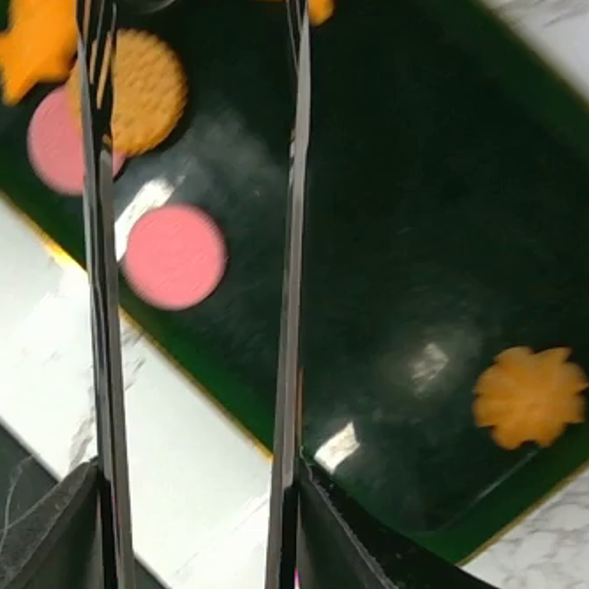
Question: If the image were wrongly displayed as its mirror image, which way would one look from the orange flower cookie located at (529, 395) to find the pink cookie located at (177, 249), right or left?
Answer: Right

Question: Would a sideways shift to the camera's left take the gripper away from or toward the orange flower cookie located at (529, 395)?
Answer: Away from

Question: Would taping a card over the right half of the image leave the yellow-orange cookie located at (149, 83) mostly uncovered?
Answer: Yes

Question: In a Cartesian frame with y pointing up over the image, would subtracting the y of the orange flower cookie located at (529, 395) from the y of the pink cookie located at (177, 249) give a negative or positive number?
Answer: Positive

